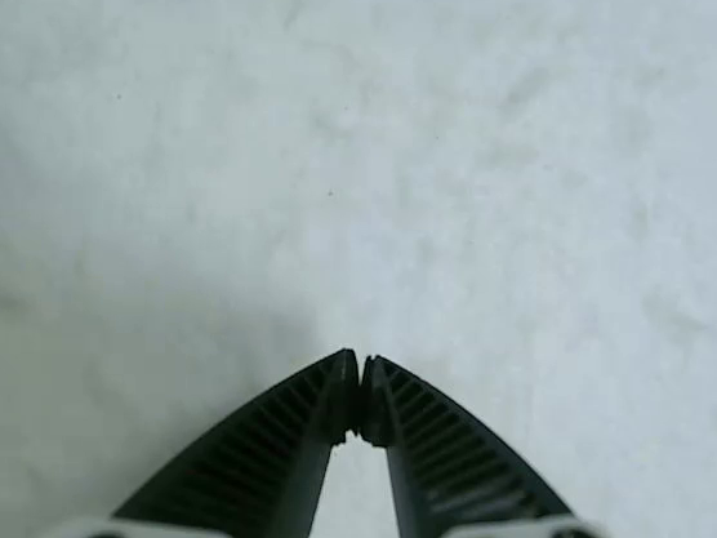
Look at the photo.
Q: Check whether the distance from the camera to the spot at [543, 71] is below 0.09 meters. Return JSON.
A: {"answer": false}
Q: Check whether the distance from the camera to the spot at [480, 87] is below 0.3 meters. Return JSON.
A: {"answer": true}
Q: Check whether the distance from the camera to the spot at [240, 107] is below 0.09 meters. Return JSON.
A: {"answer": false}
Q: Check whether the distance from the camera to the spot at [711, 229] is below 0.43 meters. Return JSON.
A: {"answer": true}
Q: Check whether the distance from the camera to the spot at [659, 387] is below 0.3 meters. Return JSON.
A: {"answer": true}
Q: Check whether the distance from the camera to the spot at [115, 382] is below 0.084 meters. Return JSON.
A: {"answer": false}
